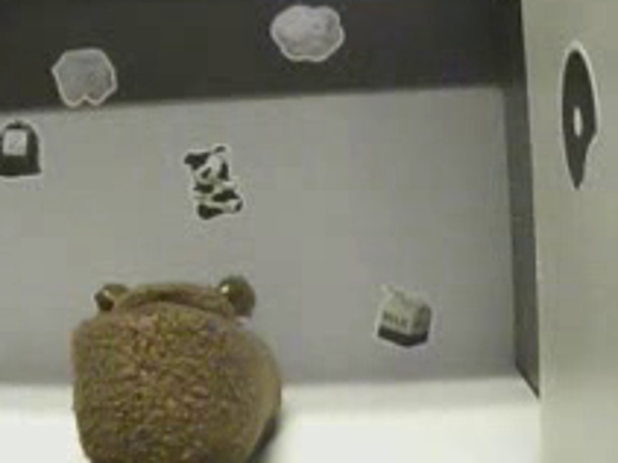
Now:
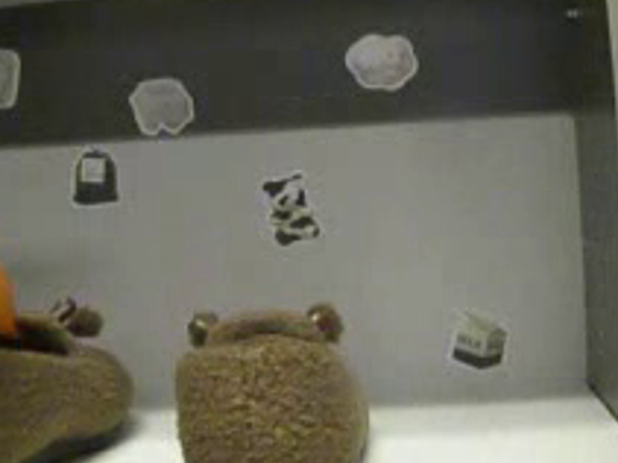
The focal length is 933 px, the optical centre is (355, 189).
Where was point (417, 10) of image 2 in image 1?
out of view
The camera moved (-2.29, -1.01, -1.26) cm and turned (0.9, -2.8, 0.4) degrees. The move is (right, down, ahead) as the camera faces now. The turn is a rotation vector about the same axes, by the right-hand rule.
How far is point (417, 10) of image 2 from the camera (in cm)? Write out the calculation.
In image 1: out of view, so can't triangulate
Estimated depth: about 67.2 cm
